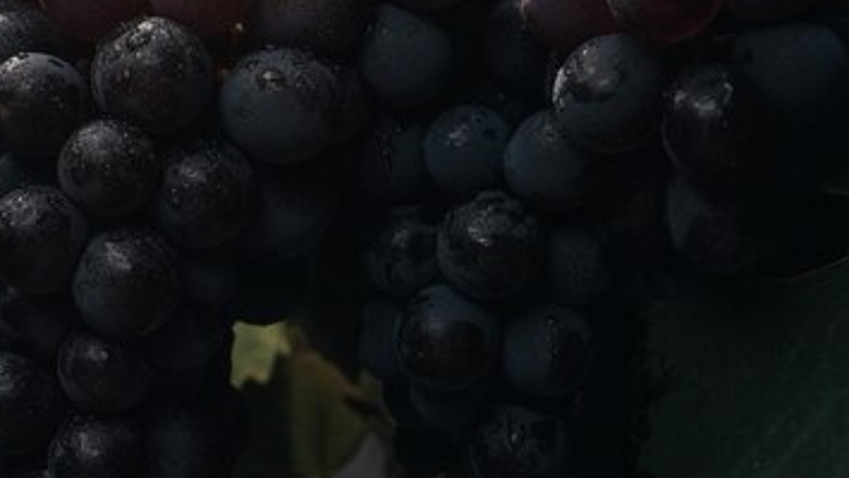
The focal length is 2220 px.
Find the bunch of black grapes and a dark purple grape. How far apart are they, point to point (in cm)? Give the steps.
Bunch of black grapes: pixel (371, 151), depth: about 33.0 cm
Dark purple grape: pixel (713, 125), depth: about 30.1 cm
Difference in the image plane: about 4.6 cm
Depth difference = 33.0 - 30.1 = 2.9 cm
Total distance = sqrt(difference in the image plane^2 + depth difference^2) = sqrt(4.6^2 + 2.9^2) = 5.4 cm
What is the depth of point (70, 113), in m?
0.32
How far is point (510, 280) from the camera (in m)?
0.32
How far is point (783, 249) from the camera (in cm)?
32.1
